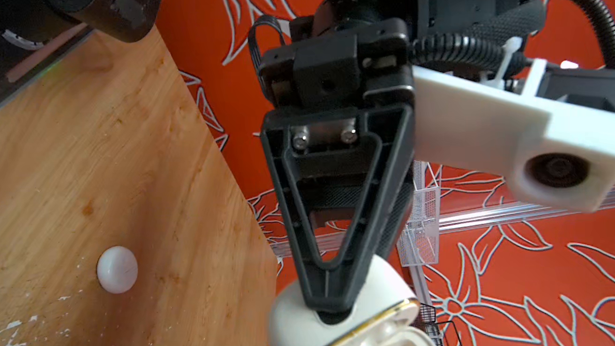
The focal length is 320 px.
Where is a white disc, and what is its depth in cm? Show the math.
Position in the image: (117, 270)
Opposite edges: (96, 270), (137, 270)
Size in the image = 137 - 96 = 41 px
Real size ≈ 4.4 cm
Distance from the camera = focal length × real size / size in the image = 320 × 4.4 / 41 = 34.3 cm
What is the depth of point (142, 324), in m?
0.397
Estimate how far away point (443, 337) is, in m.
0.722
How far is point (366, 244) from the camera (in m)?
0.112
